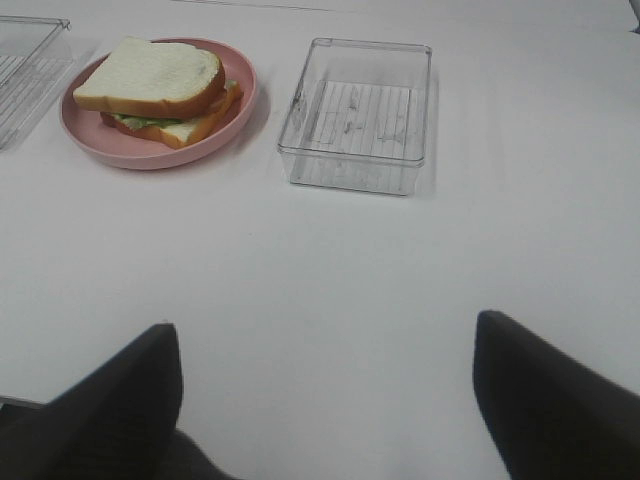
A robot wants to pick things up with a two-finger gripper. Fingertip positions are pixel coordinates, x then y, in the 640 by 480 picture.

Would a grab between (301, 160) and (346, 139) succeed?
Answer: No

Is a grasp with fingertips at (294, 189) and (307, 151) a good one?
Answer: Yes

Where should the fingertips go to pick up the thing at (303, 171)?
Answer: [[279, 122], [306, 134]]

